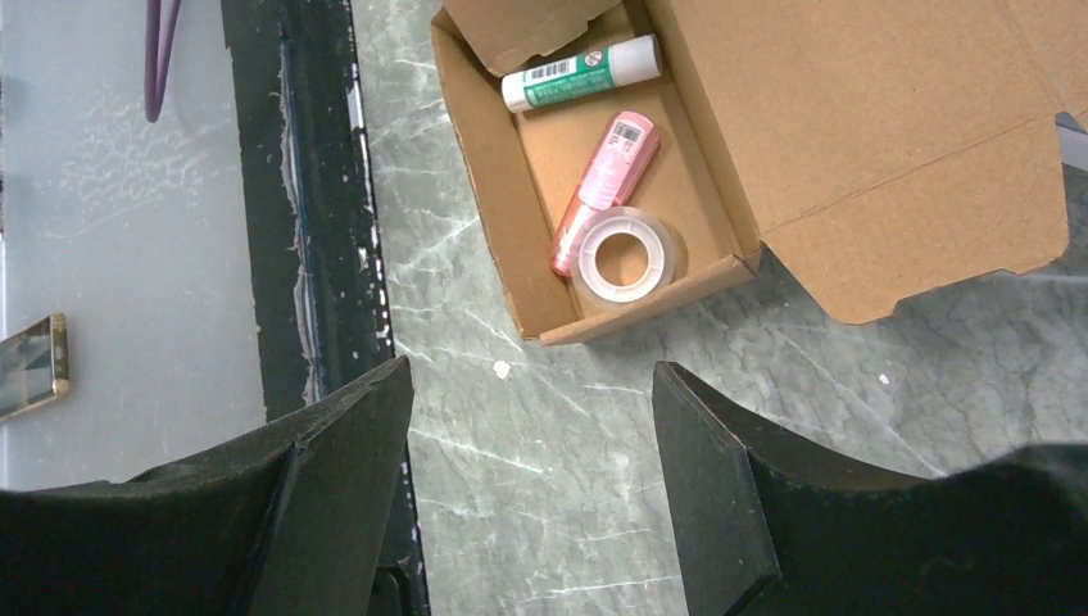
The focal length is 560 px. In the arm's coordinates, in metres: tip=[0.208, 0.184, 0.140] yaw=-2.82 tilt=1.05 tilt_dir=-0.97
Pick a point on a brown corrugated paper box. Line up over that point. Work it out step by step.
Brown corrugated paper box: pixel (851, 114)
Spot straight below the gripper: (662, 372)
Offset right in the image ≈ 0.083 m
Offset up in the image ≈ 0.087 m
Image right, in the arm's axes = (cos(yaw), sin(yaw)) = (cos(-2.82), sin(-2.82)) = (-0.949, -0.316)
Image up, in the arm's axes = (-sin(yaw), cos(yaw)) = (0.316, -0.949)
Move = offset right × image right + offset up × image up = 0.083 × (-0.949, -0.316) + 0.087 × (0.316, -0.949) = (-0.051, -0.109) m
Goal = tip + move = (0.208, 0.184) + (-0.051, -0.109) = (0.157, 0.075) m
Distance to move = √((-0.051)² + (-0.109)²) = 0.120 m
Already lined up (within 0.02 m)? 0.120 ≥ 0.02, so no
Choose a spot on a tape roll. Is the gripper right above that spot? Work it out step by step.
Tape roll: pixel (621, 221)
Spot straight below the gripper: (662, 372)
Offset right in the image ≈ -0.012 m
Offset up in the image ≈ 0.071 m
Image right, in the arm's axes = (cos(yaw), sin(yaw)) = (cos(-2.82), sin(-2.82)) = (-0.949, -0.316)
Image up, in the arm's axes = (-sin(yaw), cos(yaw)) = (0.316, -0.949)
Move = offset right × image right + offset up × image up = -0.012 × (-0.949, -0.316) + 0.071 × (0.316, -0.949) = (0.034, -0.064) m
Goal = tip + move = (0.208, 0.184) + (0.034, -0.064) = (0.242, 0.120) m
Distance to move = √(0.034² + (-0.064)²) = 0.072 m
Lined up (within 0.02 m)? 0.072 ≥ 0.02, so no
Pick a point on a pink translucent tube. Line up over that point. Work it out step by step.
Pink translucent tube: pixel (629, 144)
Spot straight below the gripper: (662, 372)
Offset right in the image ≈ -0.009 m
Offset up in the image ≈ 0.108 m
Image right, in the arm's axes = (cos(yaw), sin(yaw)) = (cos(-2.82), sin(-2.82)) = (-0.949, -0.316)
Image up, in the arm's axes = (-sin(yaw), cos(yaw)) = (0.316, -0.949)
Move = offset right × image right + offset up × image up = -0.009 × (-0.949, -0.316) + 0.108 × (0.316, -0.949) = (0.043, -0.100) m
Goal = tip + move = (0.208, 0.184) + (0.043, -0.100) = (0.251, 0.084) m
Distance to move = √(0.043² + (-0.100)²) = 0.109 m
Already lined up (within 0.02 m)? 0.109 ≥ 0.02, so no
